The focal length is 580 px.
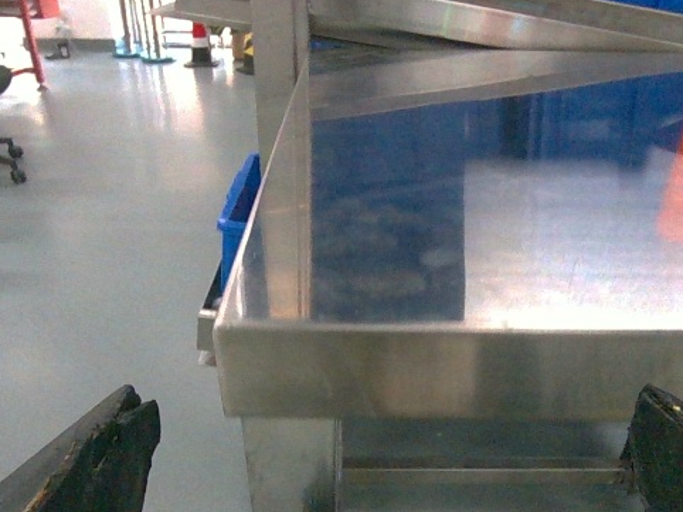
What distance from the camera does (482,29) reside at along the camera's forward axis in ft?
2.26

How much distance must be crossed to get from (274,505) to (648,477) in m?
0.20

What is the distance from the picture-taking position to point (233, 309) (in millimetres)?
197

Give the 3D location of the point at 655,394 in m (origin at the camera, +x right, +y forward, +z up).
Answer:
(0.053, 0.095, -0.023)

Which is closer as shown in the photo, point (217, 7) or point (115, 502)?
point (115, 502)

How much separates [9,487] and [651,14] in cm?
82.8

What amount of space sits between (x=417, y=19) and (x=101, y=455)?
68.3cm

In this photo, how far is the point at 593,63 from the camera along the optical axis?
2.082 feet

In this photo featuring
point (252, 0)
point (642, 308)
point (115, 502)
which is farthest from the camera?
point (252, 0)

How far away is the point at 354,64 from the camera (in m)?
0.60

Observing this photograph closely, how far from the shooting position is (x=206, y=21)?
0.71 m

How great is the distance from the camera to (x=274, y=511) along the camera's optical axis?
25.7 centimetres

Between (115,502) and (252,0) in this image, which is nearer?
(115,502)

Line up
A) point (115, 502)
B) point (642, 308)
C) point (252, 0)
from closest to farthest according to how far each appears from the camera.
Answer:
point (115, 502), point (642, 308), point (252, 0)

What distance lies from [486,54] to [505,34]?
0.150 ft

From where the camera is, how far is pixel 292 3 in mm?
650

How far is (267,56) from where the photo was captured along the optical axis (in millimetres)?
675

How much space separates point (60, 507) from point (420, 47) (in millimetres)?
701

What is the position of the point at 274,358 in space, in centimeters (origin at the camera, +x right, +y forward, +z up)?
(-2.3, 19.4, -3.5)

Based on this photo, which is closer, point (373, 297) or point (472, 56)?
point (373, 297)

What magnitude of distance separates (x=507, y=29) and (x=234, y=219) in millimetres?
503

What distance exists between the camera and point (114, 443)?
0.275 feet

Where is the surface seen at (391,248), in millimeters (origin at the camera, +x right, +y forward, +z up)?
(21, 247, 3)
